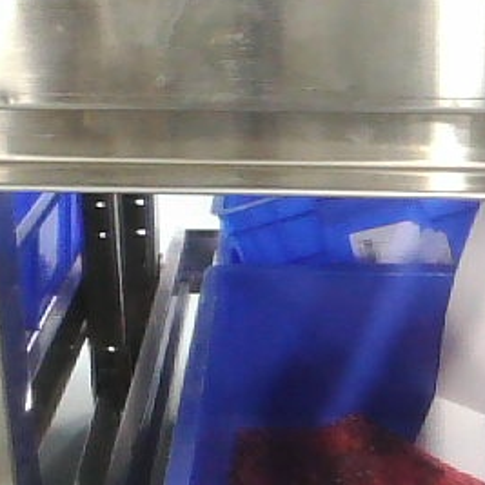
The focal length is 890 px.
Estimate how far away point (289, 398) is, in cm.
94.1
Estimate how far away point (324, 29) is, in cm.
29.5
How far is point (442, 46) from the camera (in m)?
0.293
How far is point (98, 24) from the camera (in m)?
0.299
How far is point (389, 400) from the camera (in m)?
0.933
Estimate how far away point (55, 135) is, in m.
0.341
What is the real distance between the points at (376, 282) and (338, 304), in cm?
4.4
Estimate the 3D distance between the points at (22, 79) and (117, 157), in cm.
5.5
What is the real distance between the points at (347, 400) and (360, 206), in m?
0.206
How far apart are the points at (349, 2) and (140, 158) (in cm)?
10.3
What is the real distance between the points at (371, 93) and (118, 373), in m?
1.110
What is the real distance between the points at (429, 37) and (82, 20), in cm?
11.5
